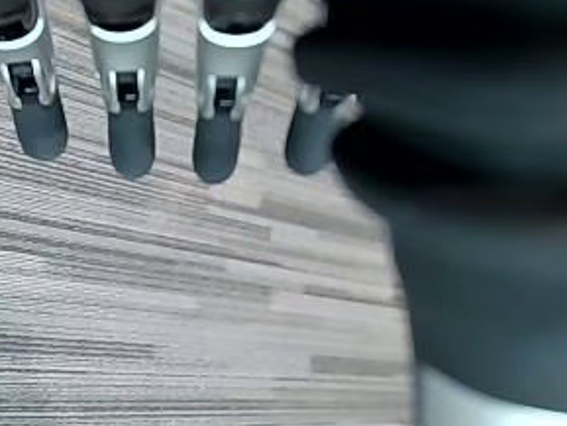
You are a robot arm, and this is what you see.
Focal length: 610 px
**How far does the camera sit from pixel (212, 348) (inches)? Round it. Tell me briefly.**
The depth of pixel (212, 348) is 33 in.

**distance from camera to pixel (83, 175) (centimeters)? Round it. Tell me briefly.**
In this image, the depth of pixel (83, 175) is roughly 72 cm.

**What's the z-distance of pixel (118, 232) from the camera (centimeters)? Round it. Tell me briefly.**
The camera sees pixel (118, 232) at a depth of 74 cm.

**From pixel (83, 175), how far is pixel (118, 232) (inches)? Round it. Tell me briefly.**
Taking depth into account, pixel (83, 175) and pixel (118, 232) are 3 in apart.

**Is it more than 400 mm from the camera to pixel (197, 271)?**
Yes

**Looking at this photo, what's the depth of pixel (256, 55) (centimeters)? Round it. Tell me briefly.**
Seen from the camera, pixel (256, 55) lies at a depth of 14 cm.

